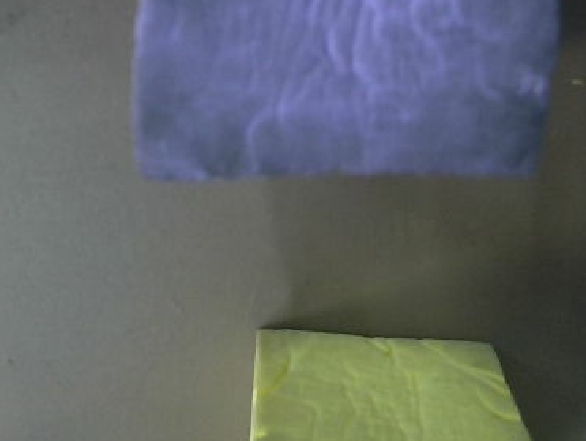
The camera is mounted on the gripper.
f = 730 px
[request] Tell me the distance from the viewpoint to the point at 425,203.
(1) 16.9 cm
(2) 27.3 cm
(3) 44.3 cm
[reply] 1
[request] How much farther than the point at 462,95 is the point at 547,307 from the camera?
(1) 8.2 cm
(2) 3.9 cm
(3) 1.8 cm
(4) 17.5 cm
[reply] 1
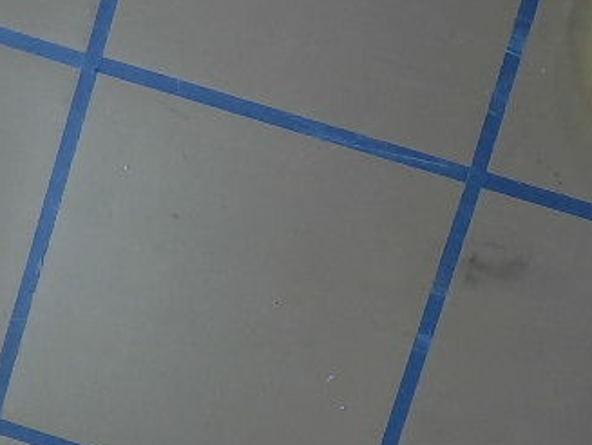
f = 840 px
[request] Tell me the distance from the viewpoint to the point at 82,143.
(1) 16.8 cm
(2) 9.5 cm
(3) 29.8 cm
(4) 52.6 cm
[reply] 4
